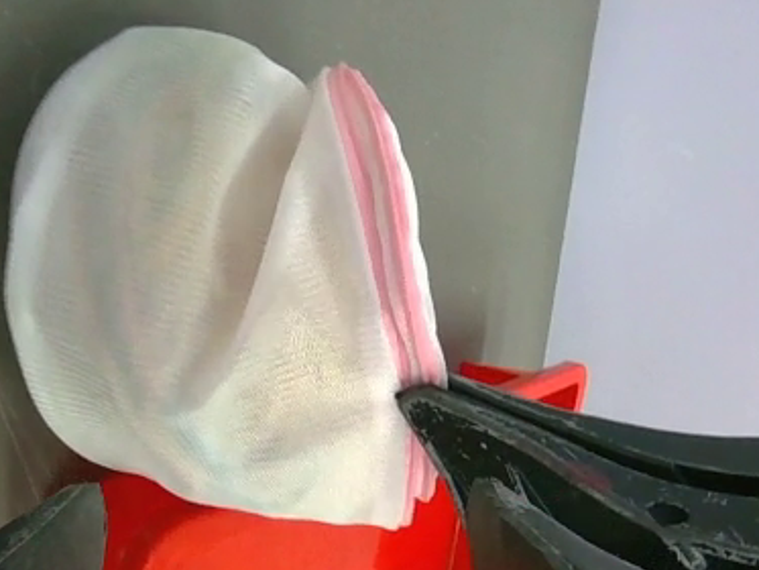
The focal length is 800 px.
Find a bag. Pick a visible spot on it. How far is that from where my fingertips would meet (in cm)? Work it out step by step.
Where the fingertips would meet: at (282, 502), depth ~ 14.9 cm
Bag: at (218, 288), depth ~ 23.3 cm
Ahead = object depth - fingertip depth = 23.3 - 14.9 = 8.4 cm
Right of the fingertips ~ -1.8 cm
Down from the fingertips ~ -5.2 cm
Total distance = sqrt(ahead**2 + right**2 + down**2) = sqrt(8.4**2 + (-1.8)**2 + (-5.2)**2) = 10.0 cm
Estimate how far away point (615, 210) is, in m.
0.729
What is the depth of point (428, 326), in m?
0.235
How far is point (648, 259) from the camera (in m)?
0.722
